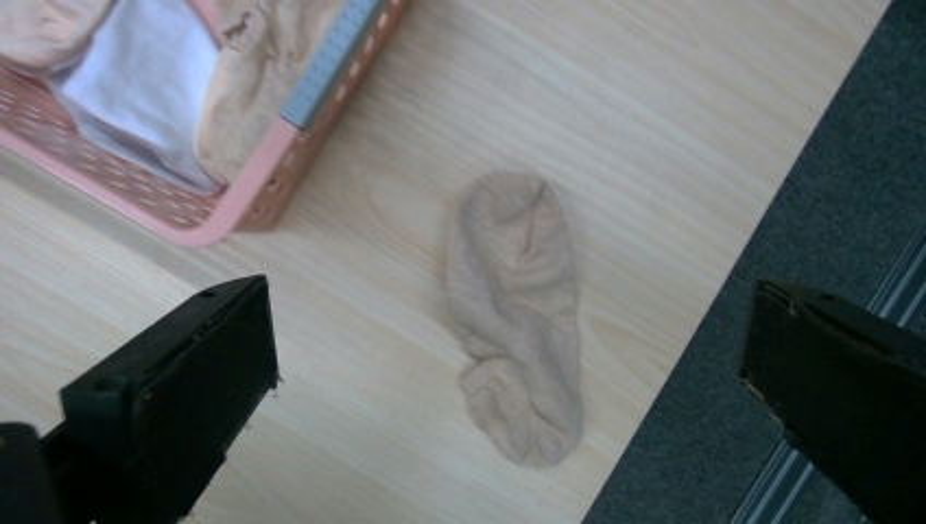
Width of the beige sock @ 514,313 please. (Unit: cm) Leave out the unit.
7.4

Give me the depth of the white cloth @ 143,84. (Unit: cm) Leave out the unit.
24.5

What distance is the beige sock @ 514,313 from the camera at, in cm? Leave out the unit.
27.7

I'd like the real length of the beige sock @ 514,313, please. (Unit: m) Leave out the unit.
0.170

